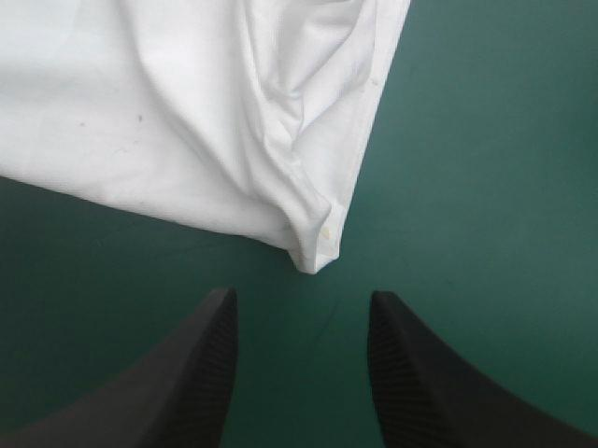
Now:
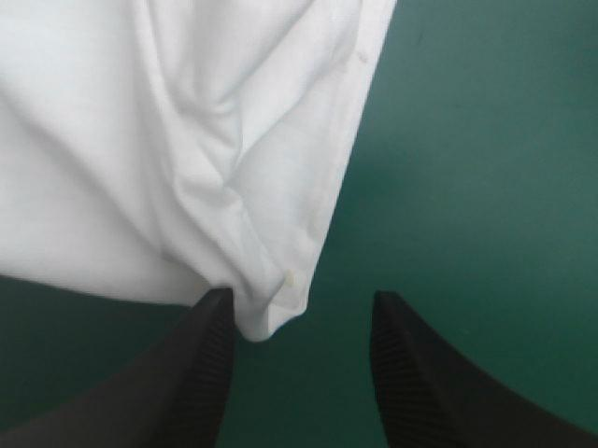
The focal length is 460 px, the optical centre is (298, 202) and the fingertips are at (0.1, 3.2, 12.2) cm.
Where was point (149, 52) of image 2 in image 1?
[250, 67]
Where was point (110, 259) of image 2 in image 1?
[217, 204]
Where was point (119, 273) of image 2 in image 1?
[222, 212]
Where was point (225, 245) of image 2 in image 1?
[294, 182]
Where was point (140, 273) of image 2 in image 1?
[236, 212]
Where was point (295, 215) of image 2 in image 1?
[329, 188]
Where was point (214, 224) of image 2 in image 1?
[287, 168]
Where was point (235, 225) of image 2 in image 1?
[299, 173]
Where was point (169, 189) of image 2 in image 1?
[260, 145]
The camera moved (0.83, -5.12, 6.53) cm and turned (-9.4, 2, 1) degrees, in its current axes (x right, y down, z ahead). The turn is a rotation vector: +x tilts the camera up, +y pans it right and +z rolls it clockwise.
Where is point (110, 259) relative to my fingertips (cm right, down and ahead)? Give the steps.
Same point in image 1: (217, 204)
Lens distortion: small
Without the rotation = (217, 204) rotated by (9.4, -2, -1) degrees = (199, 129)
Shift in y = 129 - 259 = -130 px
Pixels from centre = 129 - 202 = -73 px
Depth = (focal length * move down - pixels from centre * move ahead) / shift = (460 * (-5.12) - (-73) * 6.53) / (-130) = (-2355.2 - (-476.69)) / (-130) = -1878.51 / (-130) = 14.5 cm
Right of the camera = (x - centre x) * depth / focal length = (110 - 298) * 14.5 / 460 = -5.9 cm
Down from the camera = (y - centre y) * depth / focal length = (259 - 202) * 14.5 / 460 = 1.8 cm
Offset = (right, down, depth) - fingertips = (-5.9, 1.8, 14.5) - (0.1, 3.2, 12.2) = (-6.0, -1.4, 2.3) cm
Between the fingers? no
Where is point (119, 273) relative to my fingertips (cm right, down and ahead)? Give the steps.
Same point in image 1: (222, 212)
Lens distortion: small
Without the rotation = (222, 212) rotated by (9.4, -2, -1) degrees = (204, 137)
Shift in y = 137 - 273 = -136 px
Pixels from centre = 137 - 202 = -65 px
Depth = (focal length * move down - pixels from centre * move ahead) / shift = (460 * (-5.12) - (-65) * 6.53) / (-136) = (-2355.2 - (-424.45)) / (-136) = -1930.75 / (-136) = 14.2 cm
Right of the camera = (x - centre x) * depth / focal length = (119 - 298) * 14.2 / 460 = -5.5 cm
Down from the camera = (y - centre y) * depth / focal length = (273 - 202) * 14.2 / 460 = 2.2 cm
Offset = (right, down, depth) - fingertips = (-5.5, 2.2, 14.2) - (0.1, 3.2, 12.2) = (-5.6, -1.0, 2.0) cm
Between the fingers? no
